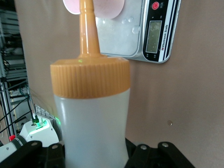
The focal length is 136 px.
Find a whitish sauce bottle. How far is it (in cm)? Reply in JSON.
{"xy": [93, 130], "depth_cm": 7.7}
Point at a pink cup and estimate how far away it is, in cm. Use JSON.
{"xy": [108, 8], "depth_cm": 22.8}
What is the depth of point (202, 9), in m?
0.209
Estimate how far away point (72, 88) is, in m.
0.070
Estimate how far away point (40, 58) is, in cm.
54.5
